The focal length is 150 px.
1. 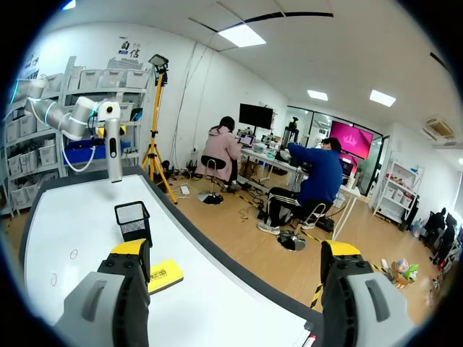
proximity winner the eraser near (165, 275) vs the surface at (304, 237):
The eraser near (165, 275)
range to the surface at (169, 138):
2.49 m
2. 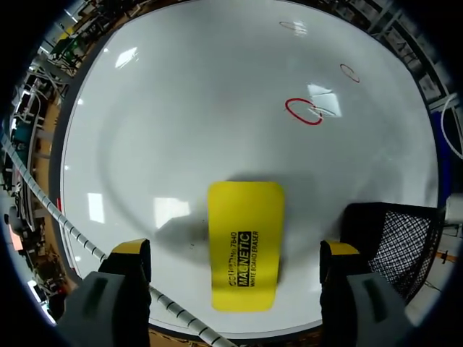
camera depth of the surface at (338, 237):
0.12 m
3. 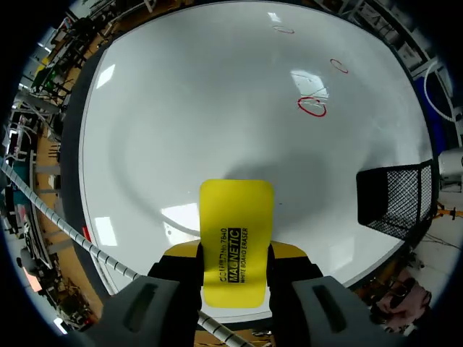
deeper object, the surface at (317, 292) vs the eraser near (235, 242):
The eraser near (235, 242)
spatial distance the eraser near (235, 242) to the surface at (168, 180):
0.10 m
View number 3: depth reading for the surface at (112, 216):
0.15 m
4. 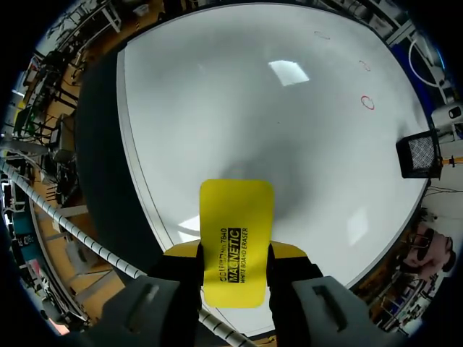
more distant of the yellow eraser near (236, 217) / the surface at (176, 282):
The yellow eraser near (236, 217)
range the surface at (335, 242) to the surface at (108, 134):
0.33 m
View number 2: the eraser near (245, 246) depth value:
0.09 m
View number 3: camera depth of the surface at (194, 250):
0.08 m
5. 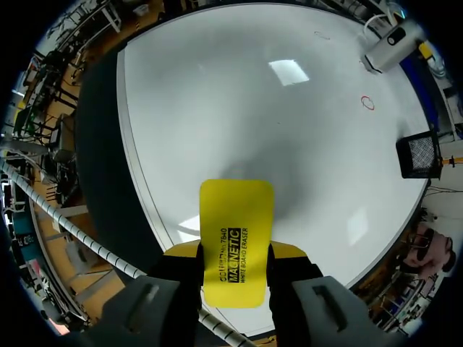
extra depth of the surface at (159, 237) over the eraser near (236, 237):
0.06 m
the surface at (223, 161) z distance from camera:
0.15 m
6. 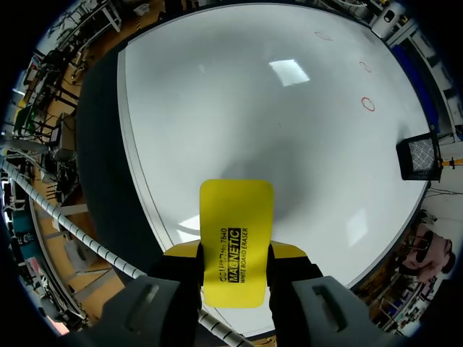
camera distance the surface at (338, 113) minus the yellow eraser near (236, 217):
0.07 m
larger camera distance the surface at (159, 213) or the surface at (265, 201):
The surface at (159, 213)
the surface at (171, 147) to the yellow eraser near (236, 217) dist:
0.11 m
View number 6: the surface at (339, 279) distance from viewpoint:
0.15 m
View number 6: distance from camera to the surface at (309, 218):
0.15 m
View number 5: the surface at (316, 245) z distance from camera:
0.15 m
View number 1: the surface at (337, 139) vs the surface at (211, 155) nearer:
The surface at (337, 139)
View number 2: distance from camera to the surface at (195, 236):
0.12 m
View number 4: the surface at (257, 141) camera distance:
0.15 m
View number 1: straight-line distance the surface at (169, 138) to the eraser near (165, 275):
2.64 m
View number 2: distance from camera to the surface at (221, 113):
0.12 m
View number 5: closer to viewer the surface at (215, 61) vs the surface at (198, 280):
The surface at (198, 280)
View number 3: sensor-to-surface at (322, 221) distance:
0.15 m
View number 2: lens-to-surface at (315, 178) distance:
0.12 m
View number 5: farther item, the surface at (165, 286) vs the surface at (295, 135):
The surface at (295, 135)
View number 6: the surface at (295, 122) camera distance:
0.15 m
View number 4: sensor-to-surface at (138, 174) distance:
0.15 m
